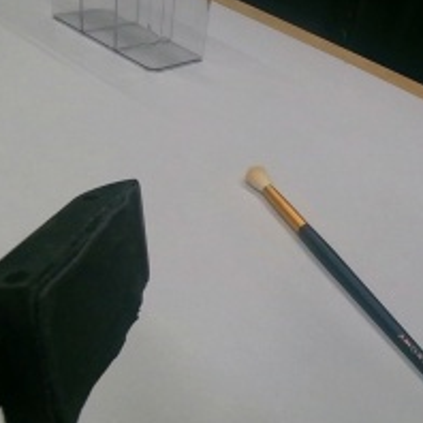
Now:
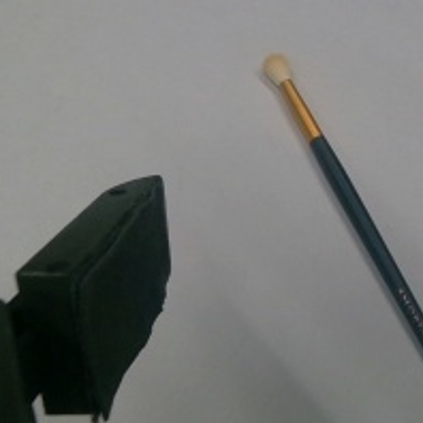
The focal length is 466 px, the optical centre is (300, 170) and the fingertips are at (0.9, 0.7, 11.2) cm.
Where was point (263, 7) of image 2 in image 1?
[235, 134]
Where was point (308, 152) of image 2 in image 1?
[296, 238]
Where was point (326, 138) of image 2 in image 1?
[311, 226]
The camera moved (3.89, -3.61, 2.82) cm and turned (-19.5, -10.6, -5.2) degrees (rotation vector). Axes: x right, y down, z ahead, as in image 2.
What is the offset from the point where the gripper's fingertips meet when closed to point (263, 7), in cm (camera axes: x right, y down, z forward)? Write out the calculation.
Same point in image 1: (235, 134)
Lens distortion: small
With the camera's turn undone = (235, 134) rotated by (19.5, 10.6, 5.2) degrees = (332, -38)
Shift in x = 332 - 263 = 69 px
Pixels from centre = 332 - 300 = 32 px
Depth = (focal length * move right - pixels from centre * move ahead) / shift = (466 * 3.89 - 32 * 2.82) / 69 = (1812.74 - 90.24) / 69 = 1722.5 / 69 = 25.0 cm
Right of the camera = (x - centre x) * depth / focal length = (263 - 300) * 25.0 / 466 = -2.0 cm
Down from the camera = (y - centre y) * depth / focal length = (7 - 170) * 25.0 / 466 = -8.7 cm
Offset = (right, down, depth) - fingertips = (-2.0, -8.7, 25.0) - (0.9, 0.7, 11.2) = (-2.9, -9.4, 13.8) cm
Between the fingers? no
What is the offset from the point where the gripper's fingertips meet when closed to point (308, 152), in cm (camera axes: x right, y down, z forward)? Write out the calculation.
Same point in image 1: (296, 238)
Lens distortion: small
With the camera's turn undone = (296, 238) rotated by (19.5, 10.6, 5.2) degrees = (385, 81)
Shift in x = 385 - 308 = 77 px
Pixels from centre = 385 - 300 = 85 px
Depth = (focal length * move right - pixels from centre * move ahead) / shift = (466 * 3.89 - 85 * 2.82) / 77 = (1812.74 - 239.7) / 77 = 1573.04 / 77 = 20.4 cm
Right of the camera = (x - centre x) * depth / focal length = (308 - 300) * 20.4 / 466 = 0.4 cm
Down from the camera = (y - centre y) * depth / focal length = (152 - 170) * 20.4 / 466 = -0.8 cm
Offset = (right, down, depth) - fingertips = (0.4, -0.8, 20.4) - (0.9, 0.7, 11.2) = (-0.5, -1.5, 9.2) cm
Between the fingers? no
